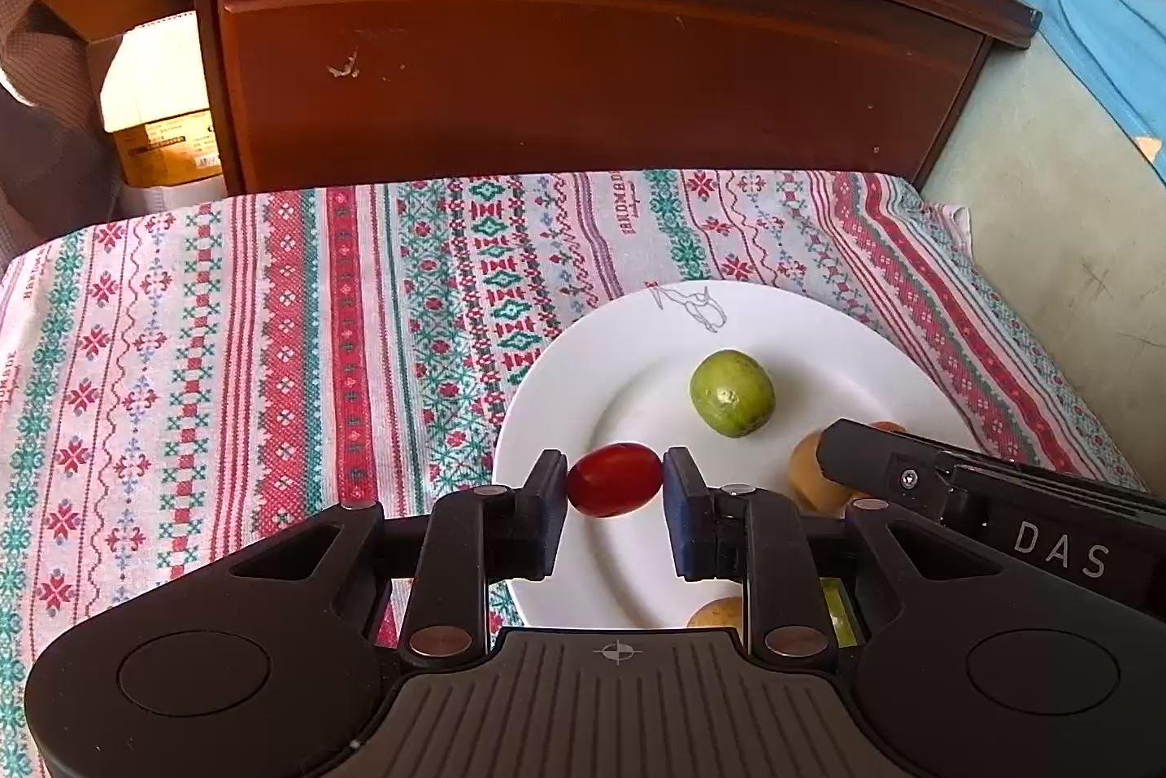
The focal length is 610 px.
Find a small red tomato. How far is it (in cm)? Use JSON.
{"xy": [616, 477], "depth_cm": 14.0}
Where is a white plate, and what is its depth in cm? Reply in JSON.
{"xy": [616, 374], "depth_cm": 23.2}
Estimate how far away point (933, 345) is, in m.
0.293
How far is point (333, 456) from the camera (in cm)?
19.1
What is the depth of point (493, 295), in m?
0.254
